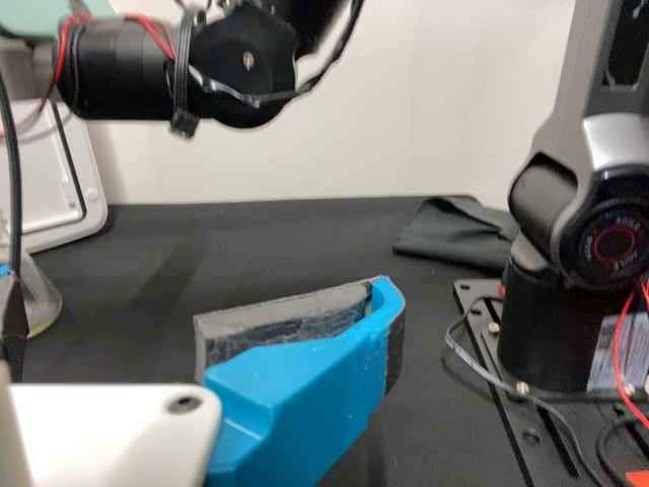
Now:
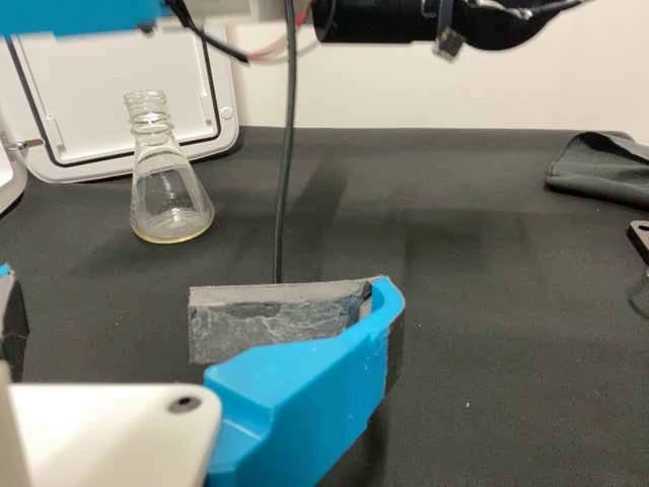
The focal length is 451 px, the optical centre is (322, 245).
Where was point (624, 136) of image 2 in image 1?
[470, 198]
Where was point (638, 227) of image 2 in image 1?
[459, 287]
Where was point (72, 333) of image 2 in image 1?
out of view
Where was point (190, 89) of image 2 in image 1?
[48, 175]
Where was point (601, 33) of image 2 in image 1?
[435, 113]
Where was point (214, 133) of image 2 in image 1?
[79, 216]
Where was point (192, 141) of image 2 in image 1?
[53, 225]
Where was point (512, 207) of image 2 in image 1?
[361, 273]
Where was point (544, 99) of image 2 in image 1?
[397, 170]
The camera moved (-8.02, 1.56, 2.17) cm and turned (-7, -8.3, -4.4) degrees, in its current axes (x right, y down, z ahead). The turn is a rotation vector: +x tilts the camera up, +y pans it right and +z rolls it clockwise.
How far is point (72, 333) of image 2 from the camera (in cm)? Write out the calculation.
In image 1: out of view, so can't triangulate
Depth by eye ≈ 33.2 cm
